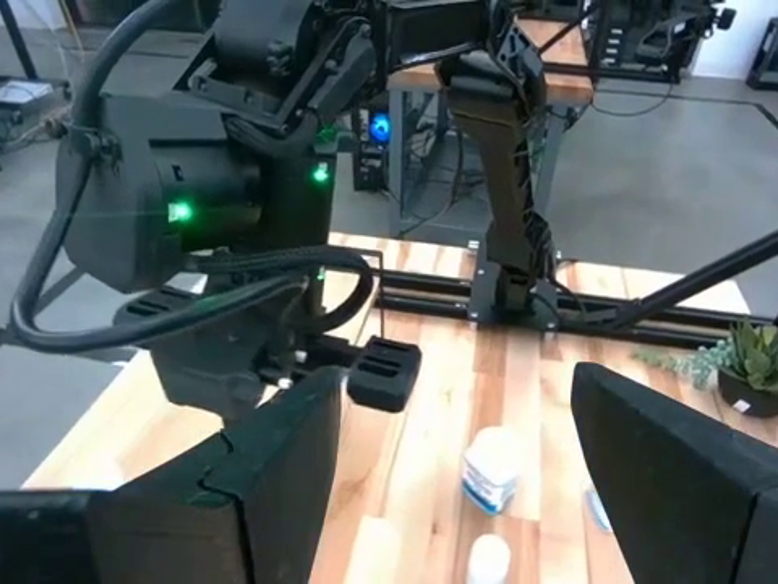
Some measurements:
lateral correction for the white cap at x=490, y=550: Right by 5.9 cm
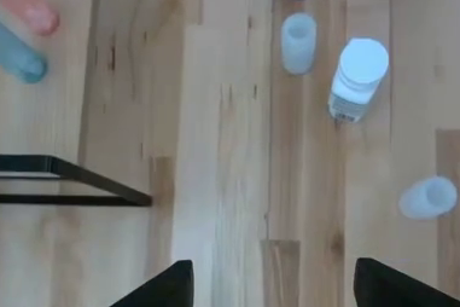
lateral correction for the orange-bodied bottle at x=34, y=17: Left by 15.4 cm
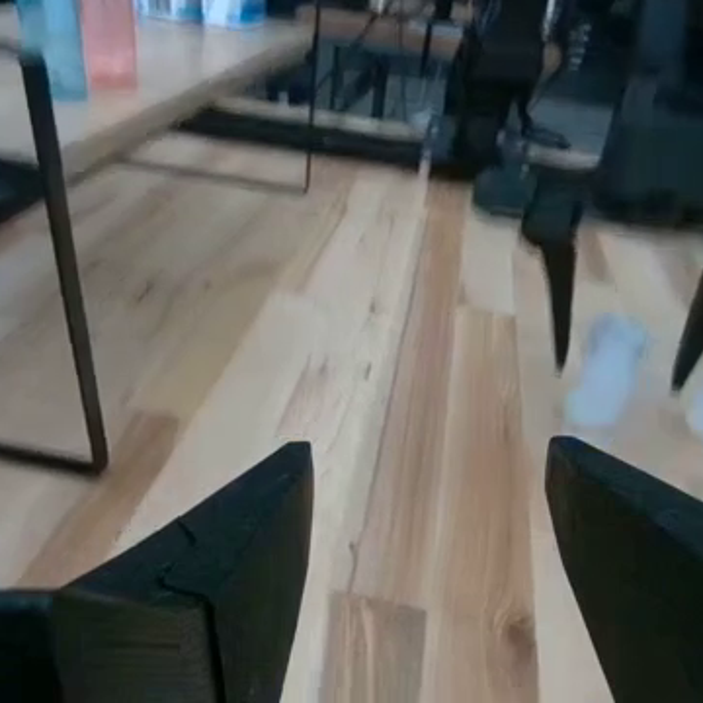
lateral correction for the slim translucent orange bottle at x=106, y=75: Left by 13.8 cm
